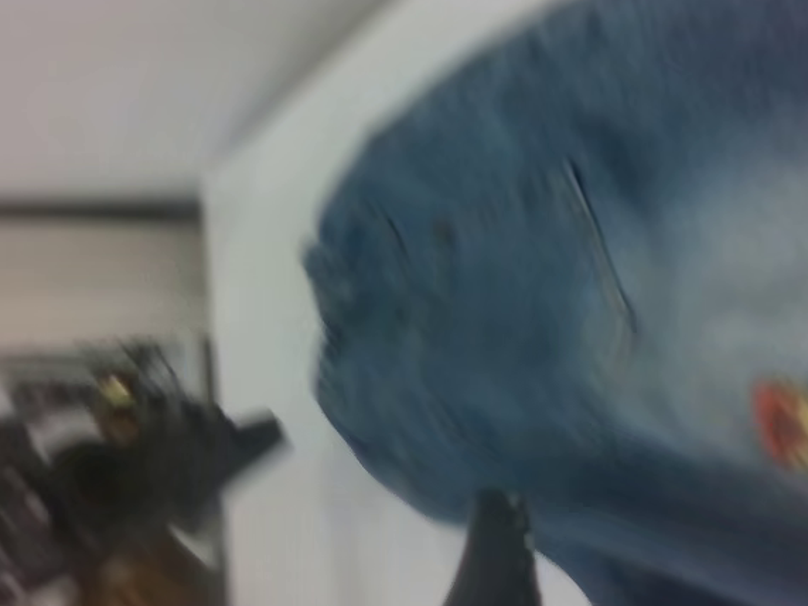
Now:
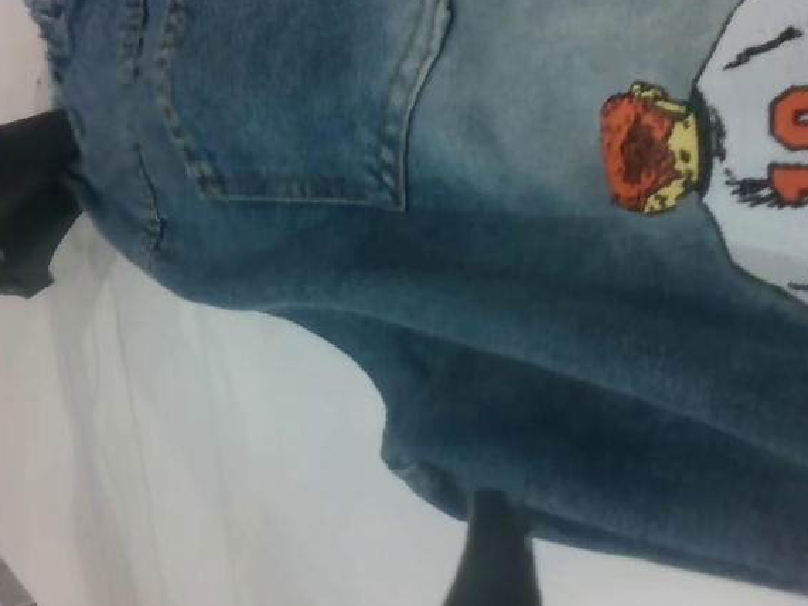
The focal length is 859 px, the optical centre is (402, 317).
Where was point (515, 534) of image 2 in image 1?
on the gripper
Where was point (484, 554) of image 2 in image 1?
on the gripper
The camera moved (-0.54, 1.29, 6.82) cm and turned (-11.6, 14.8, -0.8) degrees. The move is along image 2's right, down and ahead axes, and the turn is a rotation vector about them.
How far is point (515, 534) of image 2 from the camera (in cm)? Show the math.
Same point in image 1: it moves with the camera, so can't triangulate
Depth ~ 10.7 cm
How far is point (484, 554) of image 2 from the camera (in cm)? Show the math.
Same point in image 1: it moves with the camera, so can't triangulate
Depth ~ 10.3 cm
